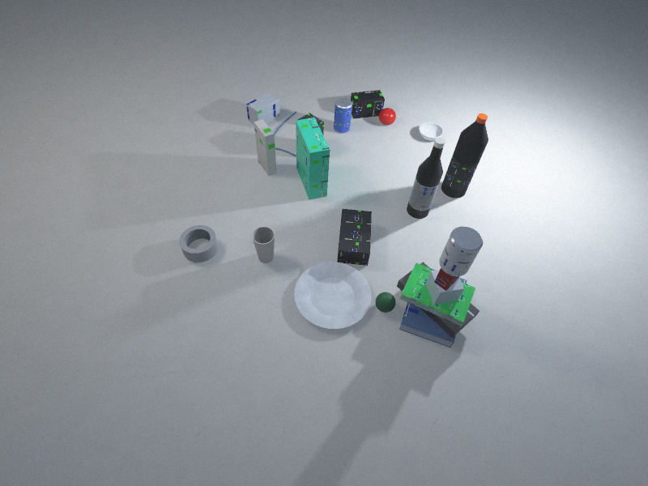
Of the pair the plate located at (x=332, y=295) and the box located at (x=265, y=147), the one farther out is the box.
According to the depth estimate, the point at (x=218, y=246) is 1.32 meters from the camera.
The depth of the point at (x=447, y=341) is 1.14 meters.
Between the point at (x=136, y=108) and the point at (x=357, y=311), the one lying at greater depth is the point at (x=136, y=108).
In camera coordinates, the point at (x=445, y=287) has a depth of 1.07 meters.
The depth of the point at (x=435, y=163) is 1.26 meters.
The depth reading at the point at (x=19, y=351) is 1.10 meters.
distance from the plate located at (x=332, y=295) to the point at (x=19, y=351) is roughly 0.84 meters
